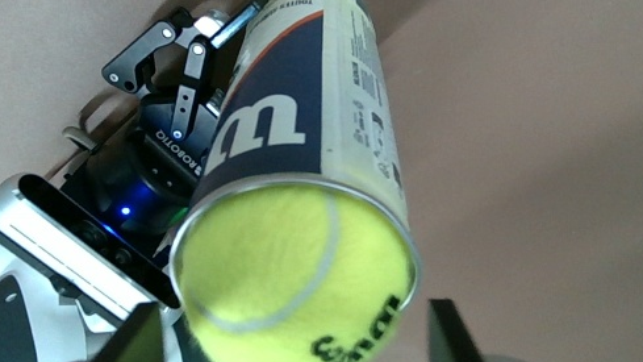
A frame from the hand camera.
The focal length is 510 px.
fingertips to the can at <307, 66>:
Right: 0.2 cm, then up: 7.9 cm, then forward: 4.6 cm
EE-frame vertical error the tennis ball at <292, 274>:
Up: 2.0 cm
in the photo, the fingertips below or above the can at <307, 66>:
Below
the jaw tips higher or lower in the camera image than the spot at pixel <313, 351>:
Higher
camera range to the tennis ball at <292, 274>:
14.6 cm
